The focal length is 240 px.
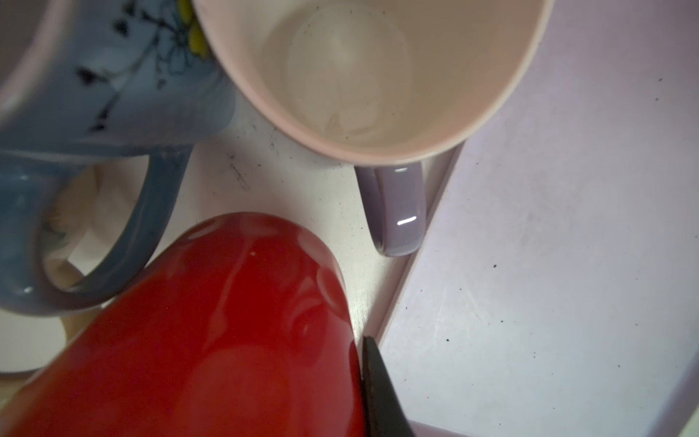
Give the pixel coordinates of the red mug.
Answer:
[211, 332]

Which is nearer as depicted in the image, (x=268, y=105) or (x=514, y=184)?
(x=268, y=105)

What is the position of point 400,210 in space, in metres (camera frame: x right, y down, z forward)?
(0.016, -0.001, 0.080)

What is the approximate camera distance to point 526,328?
17.6cm

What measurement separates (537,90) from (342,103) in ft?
0.386

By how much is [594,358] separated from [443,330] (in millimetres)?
127

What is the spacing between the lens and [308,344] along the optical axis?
0.212 ft

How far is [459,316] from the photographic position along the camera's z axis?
16.9cm

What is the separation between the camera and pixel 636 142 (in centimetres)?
15.9

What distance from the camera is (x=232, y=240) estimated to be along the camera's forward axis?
0.266 feet

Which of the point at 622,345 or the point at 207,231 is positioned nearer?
the point at 207,231

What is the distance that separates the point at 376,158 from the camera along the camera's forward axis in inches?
2.44

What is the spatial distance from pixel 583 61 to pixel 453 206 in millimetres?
111

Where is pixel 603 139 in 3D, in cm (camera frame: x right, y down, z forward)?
(16.1, -4.5, 15.6)

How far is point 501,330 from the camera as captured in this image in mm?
174

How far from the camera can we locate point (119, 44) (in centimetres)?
4.4

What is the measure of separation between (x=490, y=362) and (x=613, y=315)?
99 millimetres

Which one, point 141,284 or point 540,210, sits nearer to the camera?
point 141,284
